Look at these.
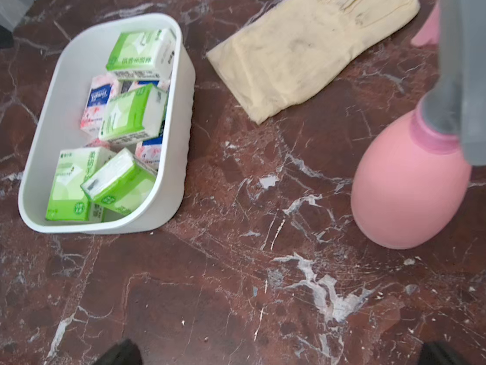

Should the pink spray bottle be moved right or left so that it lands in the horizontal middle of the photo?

left

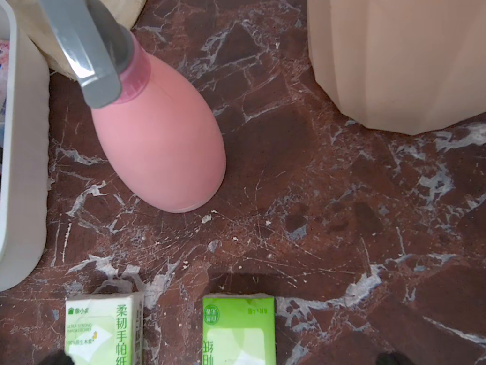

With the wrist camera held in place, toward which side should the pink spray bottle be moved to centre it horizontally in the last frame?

right

